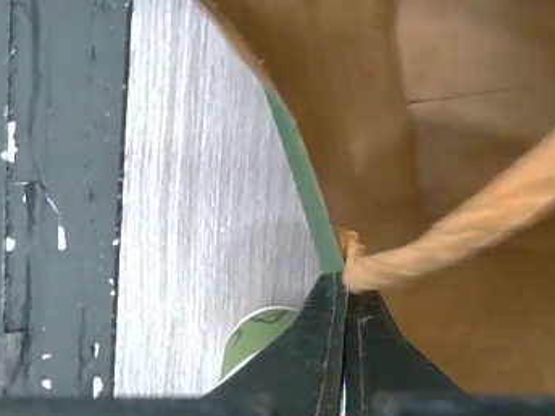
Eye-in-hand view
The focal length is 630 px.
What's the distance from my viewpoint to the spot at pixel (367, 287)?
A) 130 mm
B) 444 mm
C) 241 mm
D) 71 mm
A
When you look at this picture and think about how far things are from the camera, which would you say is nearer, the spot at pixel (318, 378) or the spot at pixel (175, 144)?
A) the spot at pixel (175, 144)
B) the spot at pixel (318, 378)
B
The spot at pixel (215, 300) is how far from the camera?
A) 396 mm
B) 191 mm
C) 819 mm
A
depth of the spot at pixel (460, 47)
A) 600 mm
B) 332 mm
B
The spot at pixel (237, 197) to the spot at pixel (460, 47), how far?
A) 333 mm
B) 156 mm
B
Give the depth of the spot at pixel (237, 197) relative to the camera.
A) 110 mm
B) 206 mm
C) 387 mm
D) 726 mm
C
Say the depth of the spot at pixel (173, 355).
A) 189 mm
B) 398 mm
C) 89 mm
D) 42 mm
B
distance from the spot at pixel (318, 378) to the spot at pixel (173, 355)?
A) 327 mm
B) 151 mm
A
